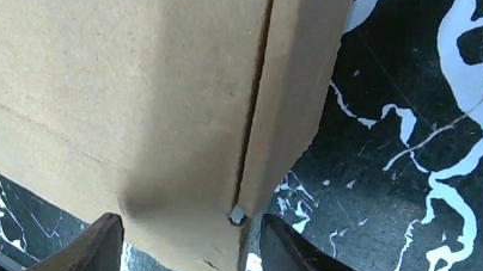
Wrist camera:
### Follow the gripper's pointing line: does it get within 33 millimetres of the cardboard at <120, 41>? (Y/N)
N

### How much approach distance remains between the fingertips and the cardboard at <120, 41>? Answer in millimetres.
about 17 millimetres

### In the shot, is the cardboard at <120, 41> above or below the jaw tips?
above

